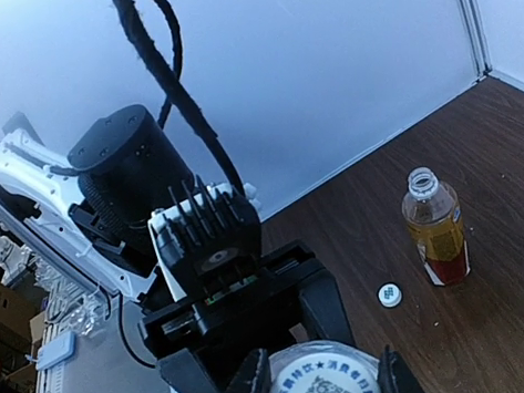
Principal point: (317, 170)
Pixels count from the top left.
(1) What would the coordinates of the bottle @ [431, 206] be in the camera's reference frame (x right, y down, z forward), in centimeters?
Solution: (12.0, 3.8, 38.3)
